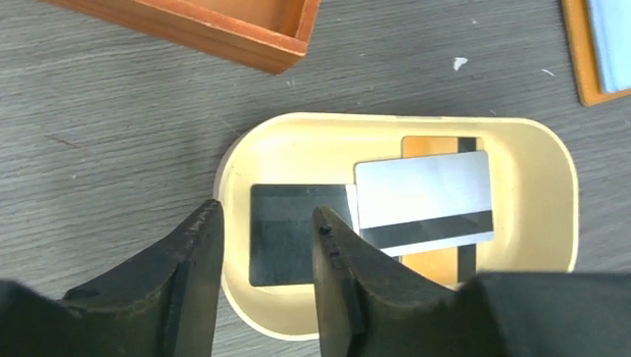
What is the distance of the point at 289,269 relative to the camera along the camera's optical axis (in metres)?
0.236

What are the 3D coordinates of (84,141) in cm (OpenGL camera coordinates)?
(-11.3, 1.8, -20.5)

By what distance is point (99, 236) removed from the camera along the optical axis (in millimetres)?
209

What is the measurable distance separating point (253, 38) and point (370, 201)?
11.2cm

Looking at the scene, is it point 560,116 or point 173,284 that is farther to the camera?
point 560,116

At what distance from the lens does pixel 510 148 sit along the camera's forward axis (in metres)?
0.268

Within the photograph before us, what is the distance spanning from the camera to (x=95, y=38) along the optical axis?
8.04 inches

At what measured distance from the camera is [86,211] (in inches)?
8.14

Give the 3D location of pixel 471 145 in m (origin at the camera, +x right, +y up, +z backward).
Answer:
(0.091, 0.020, -0.269)

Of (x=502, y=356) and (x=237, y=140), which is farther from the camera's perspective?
(x=237, y=140)

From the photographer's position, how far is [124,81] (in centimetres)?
21.0

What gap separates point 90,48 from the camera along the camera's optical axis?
0.669 ft

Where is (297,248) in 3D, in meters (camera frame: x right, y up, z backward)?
(-0.010, -0.037, -0.237)

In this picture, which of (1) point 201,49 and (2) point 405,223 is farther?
(2) point 405,223

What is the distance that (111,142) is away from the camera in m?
0.209

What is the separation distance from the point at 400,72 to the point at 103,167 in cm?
17.0

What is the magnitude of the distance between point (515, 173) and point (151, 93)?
0.213 m

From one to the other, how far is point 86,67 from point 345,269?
7.03 inches

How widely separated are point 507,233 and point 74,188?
0.246m

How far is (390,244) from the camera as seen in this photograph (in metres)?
0.253

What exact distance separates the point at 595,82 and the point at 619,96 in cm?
2.1

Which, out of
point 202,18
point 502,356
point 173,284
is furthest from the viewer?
point 202,18

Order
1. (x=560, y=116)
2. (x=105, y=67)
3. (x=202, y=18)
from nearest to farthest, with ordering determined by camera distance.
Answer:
(x=202, y=18)
(x=105, y=67)
(x=560, y=116)
